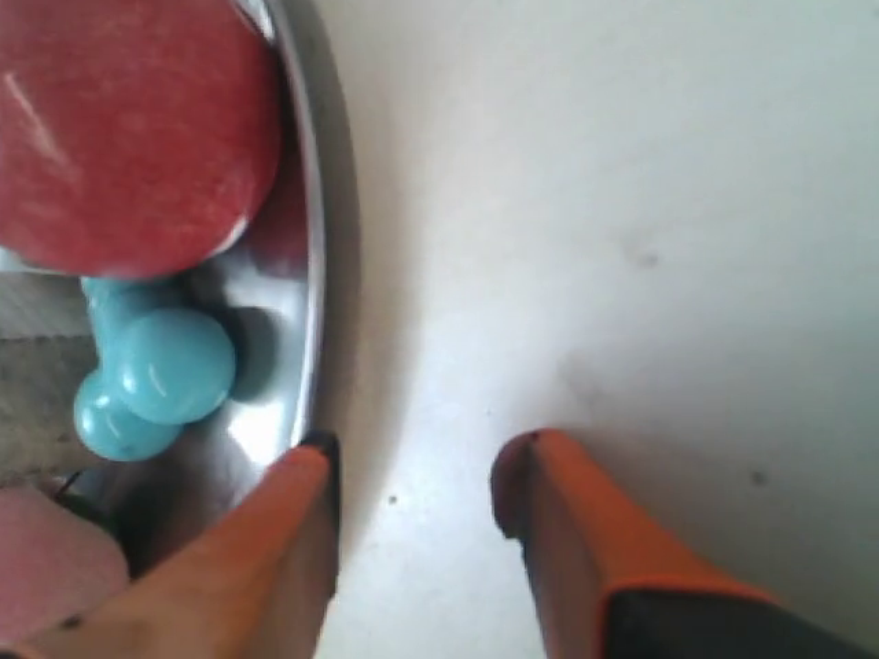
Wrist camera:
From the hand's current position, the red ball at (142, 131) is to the left.
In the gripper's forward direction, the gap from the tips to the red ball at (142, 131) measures 40mm.
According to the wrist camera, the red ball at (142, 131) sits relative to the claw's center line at 56mm up.
